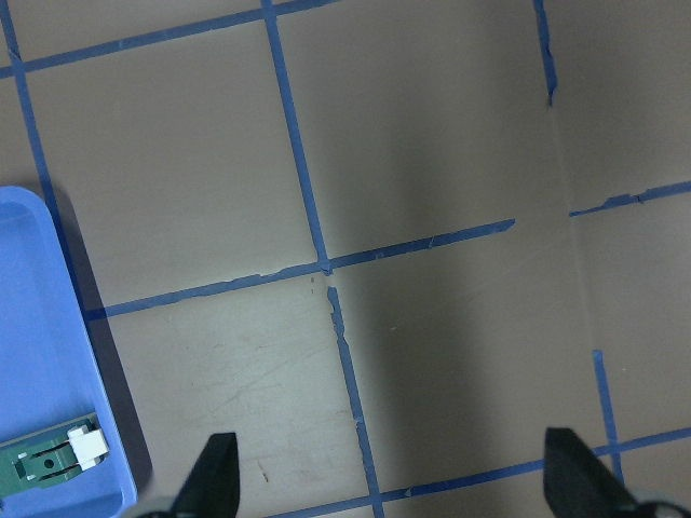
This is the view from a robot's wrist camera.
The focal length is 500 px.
<question>Check whether the distance from the camera to the surface at (593, 355) exceeds 87cm.
[a] No [b] Yes</question>
<answer>[a] No</answer>
<question>what is distance of the surface at (457, 149) to the camera
[a] 23.9cm [b] 47.0cm</question>
<answer>[b] 47.0cm</answer>
<question>How far is the surface at (222, 132) away from the surface at (419, 444)?
[a] 35.7cm [b] 20.9cm [c] 7.2cm [d] 12.2cm</question>
<answer>[a] 35.7cm</answer>
<question>Say the depth of the surface at (143, 299).
[a] 144.5cm [b] 48.1cm [c] 83.4cm</question>
<answer>[b] 48.1cm</answer>
<question>How far are the surface at (381, 310) and the surface at (593, 355) from each other?
[a] 97.1cm [b] 45.3cm [c] 21.2cm [d] 9.9cm</question>
<answer>[c] 21.2cm</answer>
